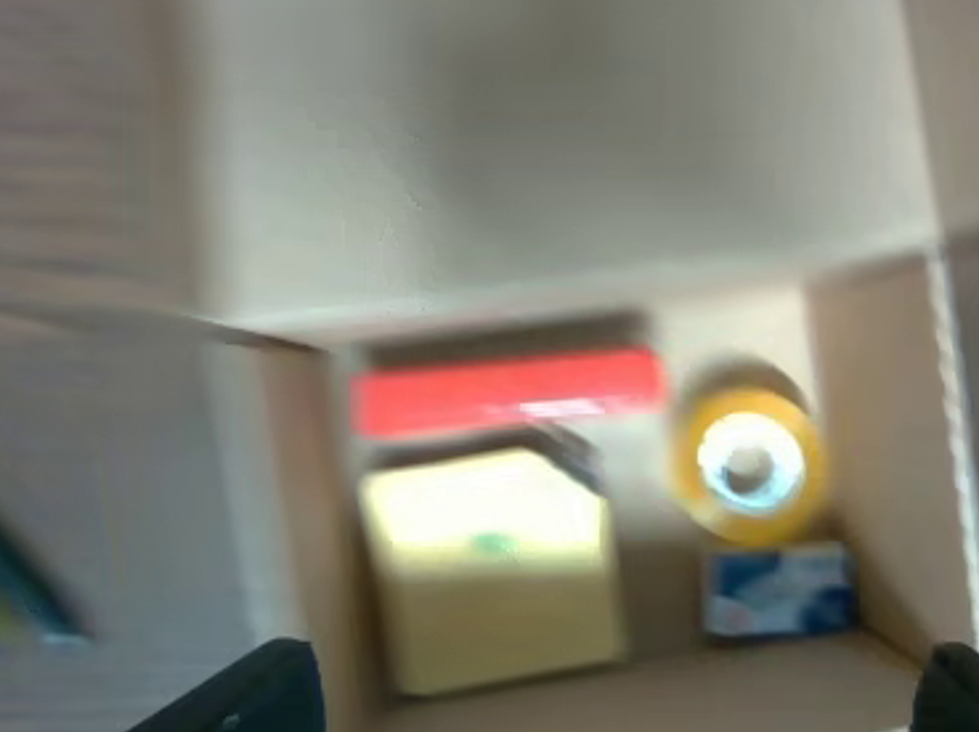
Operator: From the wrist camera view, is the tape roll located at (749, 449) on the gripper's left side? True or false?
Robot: False.
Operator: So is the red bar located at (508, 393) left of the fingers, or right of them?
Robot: left
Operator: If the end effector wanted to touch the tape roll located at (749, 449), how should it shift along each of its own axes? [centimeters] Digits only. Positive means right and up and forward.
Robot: [5.2, -9.2, 20.7]
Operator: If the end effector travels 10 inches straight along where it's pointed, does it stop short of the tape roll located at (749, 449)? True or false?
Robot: False.
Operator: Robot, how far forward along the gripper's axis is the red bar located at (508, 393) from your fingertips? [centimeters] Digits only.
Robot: 18.5
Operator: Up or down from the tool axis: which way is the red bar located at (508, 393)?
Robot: down
